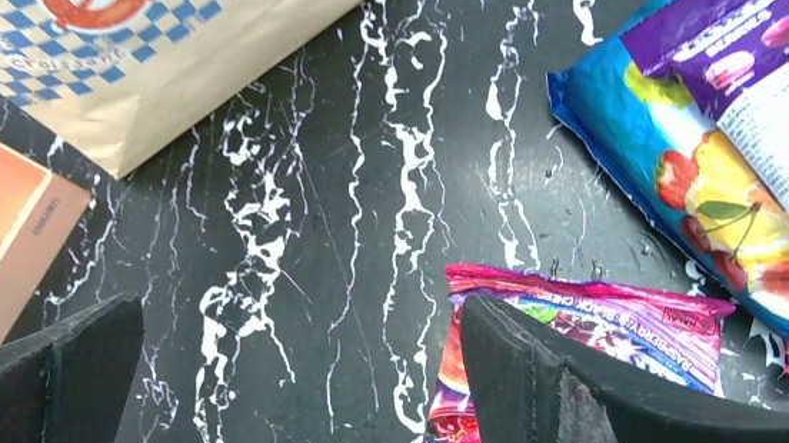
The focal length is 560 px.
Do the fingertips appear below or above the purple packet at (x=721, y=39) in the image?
The fingertips appear below the purple packet at (x=721, y=39) in the image.
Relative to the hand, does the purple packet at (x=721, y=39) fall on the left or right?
Right, I think.
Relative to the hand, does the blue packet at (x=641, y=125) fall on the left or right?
Right, I think.
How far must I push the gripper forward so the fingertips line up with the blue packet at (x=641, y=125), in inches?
It's 5.3 in.
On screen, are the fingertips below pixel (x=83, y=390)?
No.
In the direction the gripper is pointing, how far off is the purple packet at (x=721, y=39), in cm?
12.6 cm ahead.
